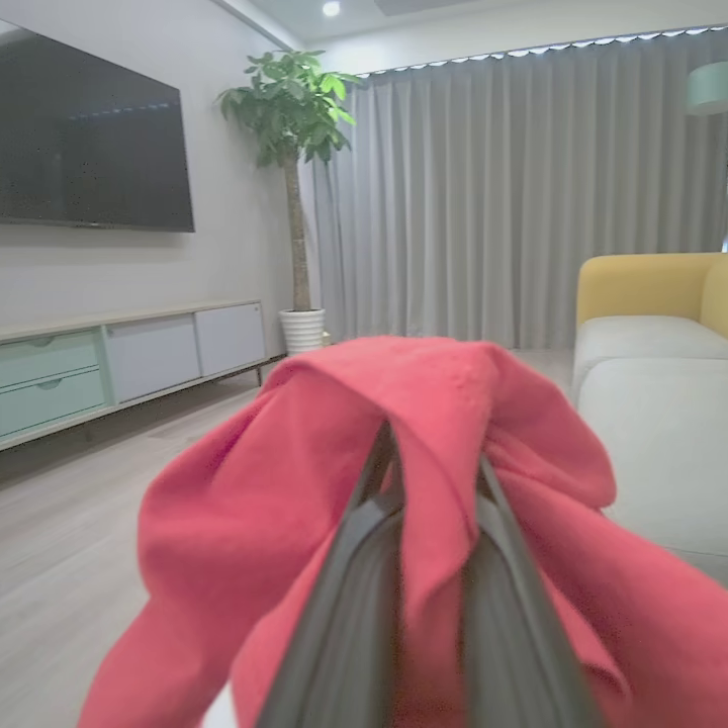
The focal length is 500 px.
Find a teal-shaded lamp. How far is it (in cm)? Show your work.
Position in the image: (717, 84)
Opposite edges: (712, 64), (718, 112)
Size in pixels = √((718 - 712)² + (112 - 64)²) = 48 px
Actual size ≈ 25.3 cm
Distance = focal length · actual size / size in pixels = 500 · 25.3 / 48 = 263.5 cm
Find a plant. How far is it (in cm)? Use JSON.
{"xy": [285, 107], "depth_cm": 306.5}
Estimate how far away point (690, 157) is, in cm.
329.4
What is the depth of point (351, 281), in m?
4.199
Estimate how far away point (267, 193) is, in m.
3.424
